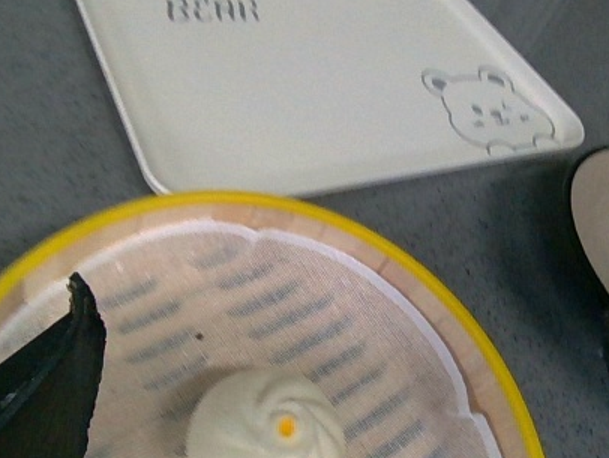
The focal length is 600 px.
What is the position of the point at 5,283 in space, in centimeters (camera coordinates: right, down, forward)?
(-10.2, 1.8, 20.2)

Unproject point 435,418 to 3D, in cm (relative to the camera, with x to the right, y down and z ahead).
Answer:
(5.7, 8.2, 26.5)

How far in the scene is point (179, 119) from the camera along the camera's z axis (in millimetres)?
365

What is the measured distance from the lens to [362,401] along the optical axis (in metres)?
0.262

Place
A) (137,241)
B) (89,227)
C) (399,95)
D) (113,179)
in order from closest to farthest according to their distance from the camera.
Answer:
1. (89,227)
2. (137,241)
3. (113,179)
4. (399,95)

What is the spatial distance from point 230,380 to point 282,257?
74 millimetres

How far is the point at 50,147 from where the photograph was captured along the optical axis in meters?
0.321

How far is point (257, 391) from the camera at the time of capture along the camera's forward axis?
217mm

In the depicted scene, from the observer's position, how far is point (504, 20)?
0.621m

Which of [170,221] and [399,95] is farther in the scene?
[399,95]

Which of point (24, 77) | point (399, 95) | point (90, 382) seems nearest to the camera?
point (90, 382)

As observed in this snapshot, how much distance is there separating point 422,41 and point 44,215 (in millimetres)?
371

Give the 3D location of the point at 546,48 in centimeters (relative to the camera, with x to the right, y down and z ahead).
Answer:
(24.9, -18.5, 60.8)

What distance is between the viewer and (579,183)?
386 millimetres

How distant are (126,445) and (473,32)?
49.8cm

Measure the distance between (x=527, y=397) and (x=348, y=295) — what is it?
4.78 inches

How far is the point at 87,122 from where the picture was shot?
341 millimetres

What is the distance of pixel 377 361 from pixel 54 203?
0.177 m

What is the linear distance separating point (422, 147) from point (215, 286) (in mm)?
216

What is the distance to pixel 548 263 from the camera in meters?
0.395

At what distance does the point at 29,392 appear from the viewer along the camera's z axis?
0.249 feet

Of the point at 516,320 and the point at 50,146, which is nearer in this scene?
the point at 50,146

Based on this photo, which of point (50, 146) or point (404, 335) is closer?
point (404, 335)
